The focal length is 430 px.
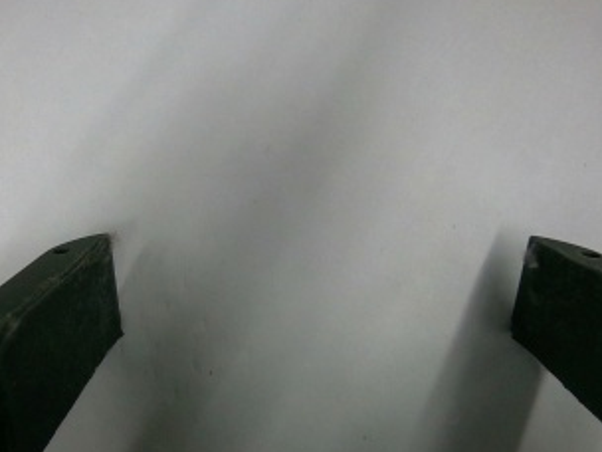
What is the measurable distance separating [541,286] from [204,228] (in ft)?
0.23

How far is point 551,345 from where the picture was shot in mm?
82

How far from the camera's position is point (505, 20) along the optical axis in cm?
12.2

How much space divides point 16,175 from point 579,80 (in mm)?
148

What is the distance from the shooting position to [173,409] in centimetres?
9.2

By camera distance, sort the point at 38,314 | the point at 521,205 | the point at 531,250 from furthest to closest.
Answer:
the point at 521,205, the point at 531,250, the point at 38,314

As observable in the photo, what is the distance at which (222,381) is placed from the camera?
0.09m

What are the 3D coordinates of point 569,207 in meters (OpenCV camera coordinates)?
(0.066, -0.005, 0.109)

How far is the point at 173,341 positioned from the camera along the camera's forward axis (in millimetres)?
96

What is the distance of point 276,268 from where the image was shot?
10.1 cm

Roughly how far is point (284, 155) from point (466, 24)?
64 mm

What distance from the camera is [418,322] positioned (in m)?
0.10

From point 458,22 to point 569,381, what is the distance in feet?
0.31

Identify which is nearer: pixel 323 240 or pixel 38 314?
pixel 38 314

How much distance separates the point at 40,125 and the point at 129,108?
2.3 cm

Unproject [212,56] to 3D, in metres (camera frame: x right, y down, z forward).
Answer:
(-0.024, -0.045, 0.114)

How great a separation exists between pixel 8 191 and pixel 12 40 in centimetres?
4.4

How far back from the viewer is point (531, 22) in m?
0.12

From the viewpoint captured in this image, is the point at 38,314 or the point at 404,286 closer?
the point at 38,314

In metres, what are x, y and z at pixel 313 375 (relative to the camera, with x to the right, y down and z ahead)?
(0.003, 0.033, 0.096)

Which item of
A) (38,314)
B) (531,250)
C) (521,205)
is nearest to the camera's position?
(38,314)

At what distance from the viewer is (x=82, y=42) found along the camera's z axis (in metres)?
0.11

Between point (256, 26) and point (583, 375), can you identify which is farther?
point (256, 26)
